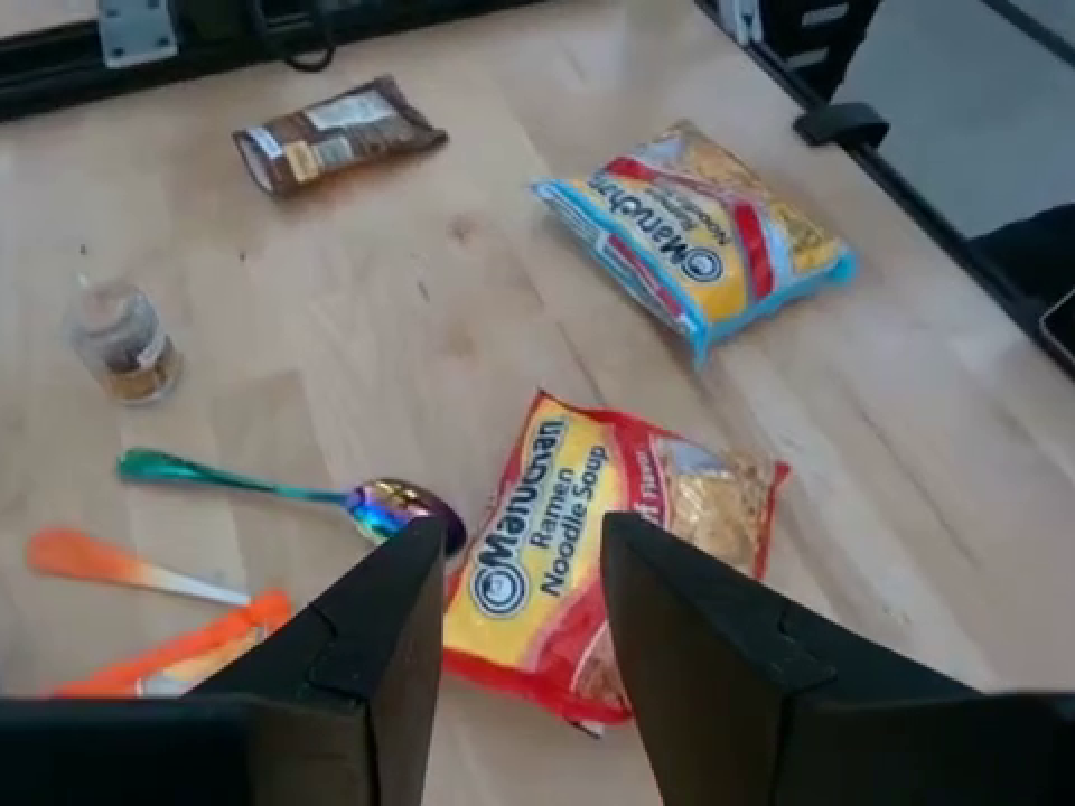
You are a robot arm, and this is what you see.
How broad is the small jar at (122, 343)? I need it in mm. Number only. 41
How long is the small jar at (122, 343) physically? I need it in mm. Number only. 64
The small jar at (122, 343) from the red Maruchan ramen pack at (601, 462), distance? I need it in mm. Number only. 225
